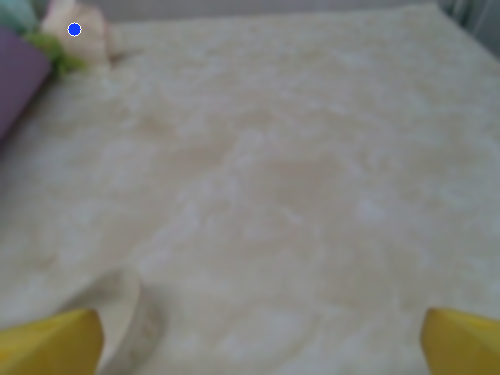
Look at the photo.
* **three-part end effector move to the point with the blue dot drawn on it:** Left 17.6 centimeters, up 8.7 centimeters, forward 27.9 centimeters.
